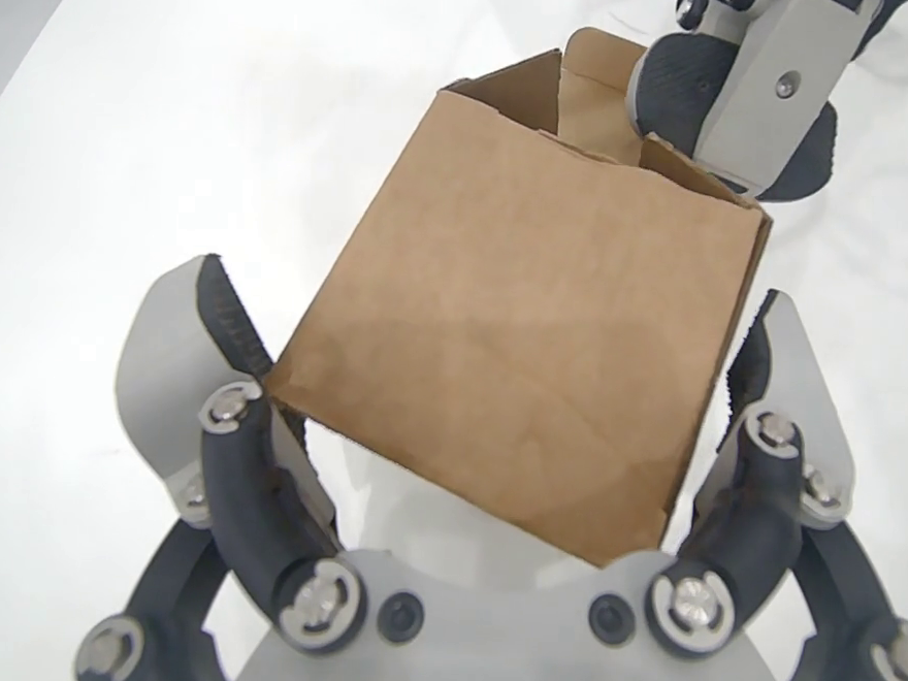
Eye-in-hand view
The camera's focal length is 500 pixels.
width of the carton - 81 mm
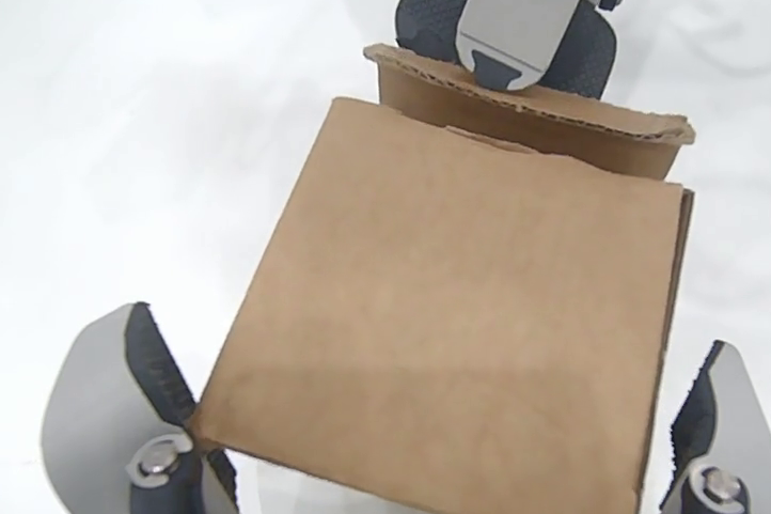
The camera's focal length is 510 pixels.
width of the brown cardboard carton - 81 mm
